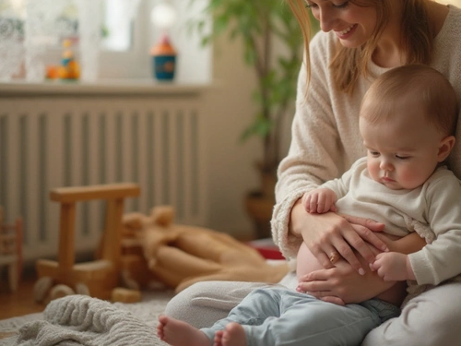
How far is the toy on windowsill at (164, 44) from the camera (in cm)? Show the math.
Opposite edges: (164, 3), (163, 81)
True size ≈ 31.2 cm
Size in the image = sqrt((164 - 163)^2 + (81 - 3)^2) = 78 px
Focal length ≈ 690 px
Depth = focal length * true size / size in the image = 690 * 31.2 / 78 = 276.0 cm
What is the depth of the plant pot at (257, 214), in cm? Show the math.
Opposite edges: (260, 192), (256, 238)
True size ≈ 19.8 cm
Size in the image = sqrt((260 - 256)^2 + (238 - 192)^2) = 46 px
Depth = focal length * true size / size in the image = 690 * 19.8 / 46 = 297.0 cm
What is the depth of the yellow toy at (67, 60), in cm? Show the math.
Opposite edges: (66, 38), (66, 79)
True size ≈ 15.0 cm
Size in the image = 79 - 38 = 41 px
Depth = focal length * true size / size in the image = 690 * 15.0 / 41 = 252.4 cm
